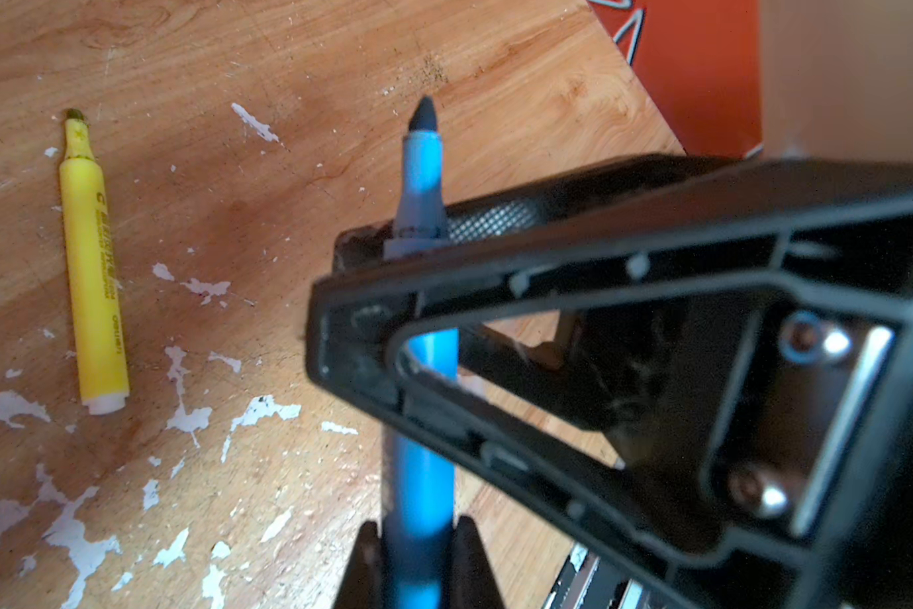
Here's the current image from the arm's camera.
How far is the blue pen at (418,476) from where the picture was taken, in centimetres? I'd estimate 8.3 cm.
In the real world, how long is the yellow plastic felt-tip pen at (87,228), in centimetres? 12.3 cm.
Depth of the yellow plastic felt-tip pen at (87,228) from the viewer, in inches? Maybe 7.2 in.
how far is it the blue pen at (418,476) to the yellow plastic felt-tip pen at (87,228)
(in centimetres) About 17.5 cm apart.
